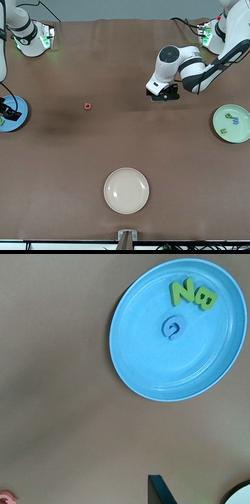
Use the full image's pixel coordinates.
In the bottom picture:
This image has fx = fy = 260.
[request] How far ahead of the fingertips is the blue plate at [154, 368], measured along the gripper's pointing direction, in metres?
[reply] The blue plate at [154, 368] is 0.233 m ahead.
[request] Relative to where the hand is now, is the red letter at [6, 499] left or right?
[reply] I'd say left.
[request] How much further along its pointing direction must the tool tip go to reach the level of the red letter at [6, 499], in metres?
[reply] Something like 0.275 m.
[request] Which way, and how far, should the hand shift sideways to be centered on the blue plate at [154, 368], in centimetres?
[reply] Should be 11.2 cm right.
